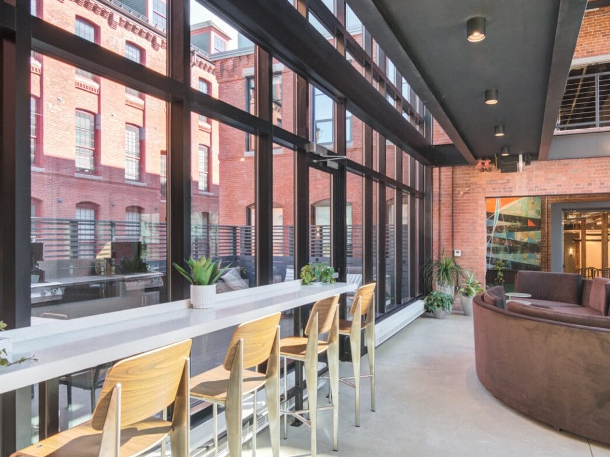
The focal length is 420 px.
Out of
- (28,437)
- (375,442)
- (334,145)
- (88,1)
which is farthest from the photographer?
(334,145)

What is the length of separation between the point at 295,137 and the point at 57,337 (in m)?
2.60

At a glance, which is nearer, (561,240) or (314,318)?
(314,318)

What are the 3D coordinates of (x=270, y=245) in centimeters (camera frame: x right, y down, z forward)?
(-27, 14, 341)

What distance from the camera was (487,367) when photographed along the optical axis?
12.1 feet

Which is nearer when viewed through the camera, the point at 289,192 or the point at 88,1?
the point at 88,1

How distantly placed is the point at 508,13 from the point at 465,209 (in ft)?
19.1

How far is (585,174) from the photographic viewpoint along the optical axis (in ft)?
23.6

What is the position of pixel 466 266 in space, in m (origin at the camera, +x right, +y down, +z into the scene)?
(3.27, 0.76, 8.10)

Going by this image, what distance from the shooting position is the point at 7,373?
128 centimetres

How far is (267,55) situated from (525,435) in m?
3.57

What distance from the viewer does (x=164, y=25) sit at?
261 centimetres

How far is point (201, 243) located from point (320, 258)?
71.2 inches

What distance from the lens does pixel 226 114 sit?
116 inches

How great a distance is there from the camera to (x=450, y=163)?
7946 mm

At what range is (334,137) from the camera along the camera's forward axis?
15.1 feet

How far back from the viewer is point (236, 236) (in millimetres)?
3248

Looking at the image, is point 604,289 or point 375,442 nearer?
point 375,442

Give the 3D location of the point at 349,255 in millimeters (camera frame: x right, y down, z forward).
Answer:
(567, 340, 5101)

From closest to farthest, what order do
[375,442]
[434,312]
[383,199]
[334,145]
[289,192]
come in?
[375,442] → [289,192] → [334,145] → [383,199] → [434,312]

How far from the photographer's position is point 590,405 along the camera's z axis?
2.75 metres

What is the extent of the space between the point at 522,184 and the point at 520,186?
0.05 m

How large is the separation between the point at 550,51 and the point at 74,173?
359cm
